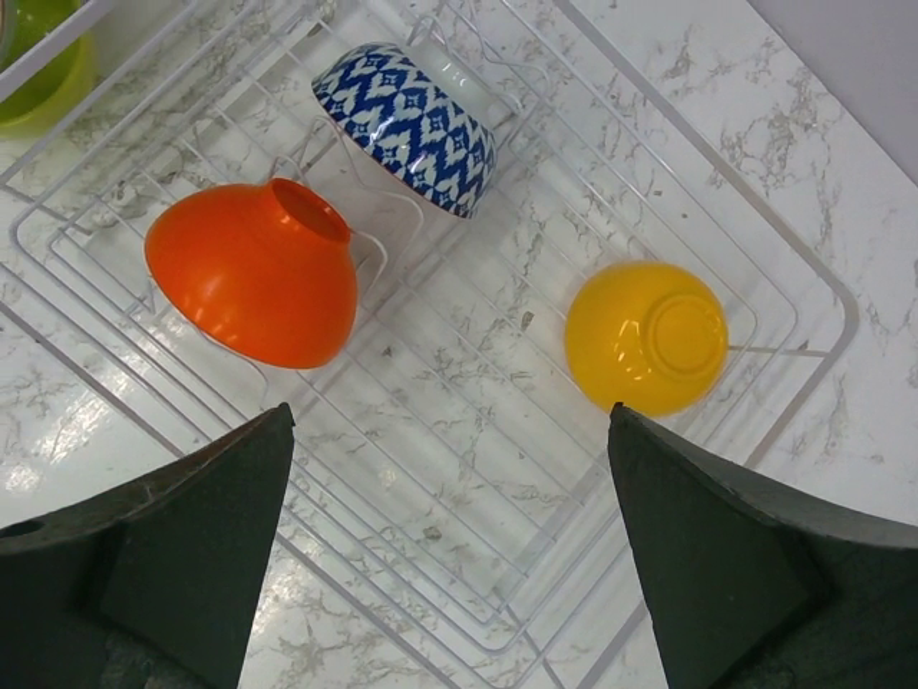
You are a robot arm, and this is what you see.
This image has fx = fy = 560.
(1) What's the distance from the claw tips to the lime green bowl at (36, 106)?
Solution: 0.314 metres.
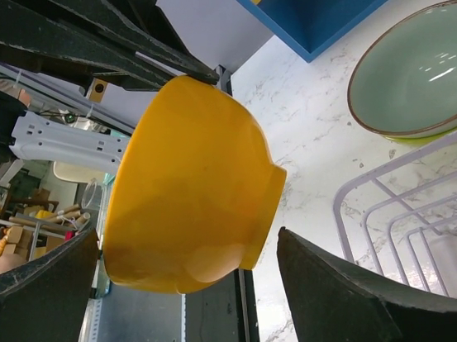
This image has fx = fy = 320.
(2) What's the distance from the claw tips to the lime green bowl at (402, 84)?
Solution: 0.293 metres.
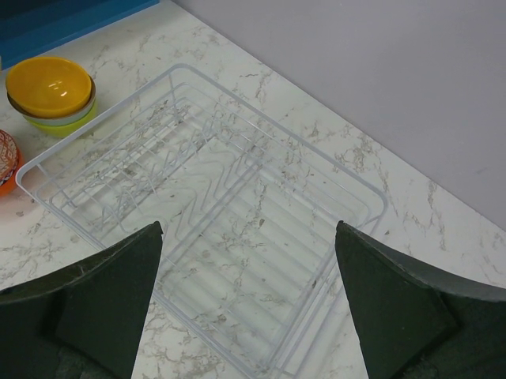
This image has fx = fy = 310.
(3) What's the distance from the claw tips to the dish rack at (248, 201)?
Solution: 0.384 metres.
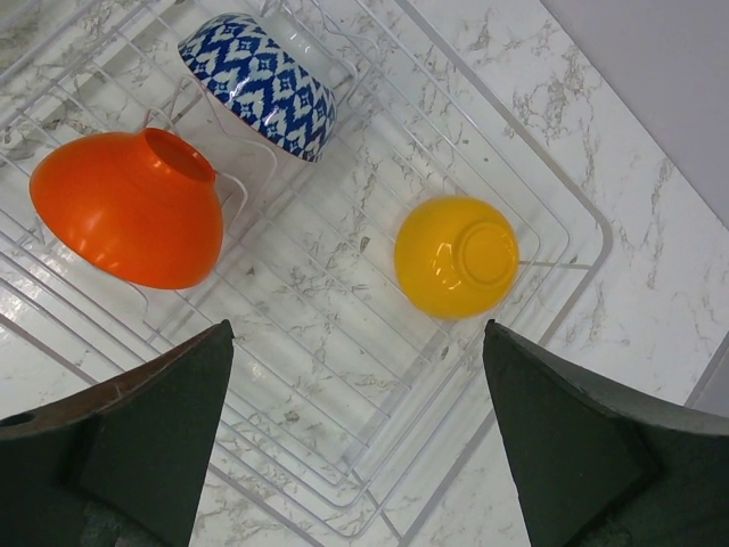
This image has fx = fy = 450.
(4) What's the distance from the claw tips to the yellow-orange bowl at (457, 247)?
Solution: 0.210 metres.
